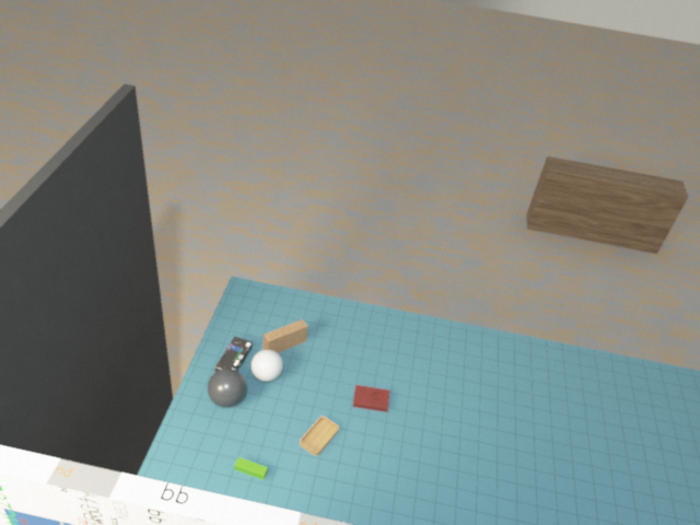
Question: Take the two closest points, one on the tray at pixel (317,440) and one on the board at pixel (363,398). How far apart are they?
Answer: 54 mm

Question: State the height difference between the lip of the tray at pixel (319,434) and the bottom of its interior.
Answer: 8 mm

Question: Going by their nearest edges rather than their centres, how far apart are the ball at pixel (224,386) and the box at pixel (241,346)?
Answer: 12 mm

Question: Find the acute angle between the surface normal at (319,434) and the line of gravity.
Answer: 0 degrees

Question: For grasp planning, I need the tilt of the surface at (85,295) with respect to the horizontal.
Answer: 90 degrees

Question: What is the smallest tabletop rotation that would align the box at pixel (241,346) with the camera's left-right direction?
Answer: 72 degrees

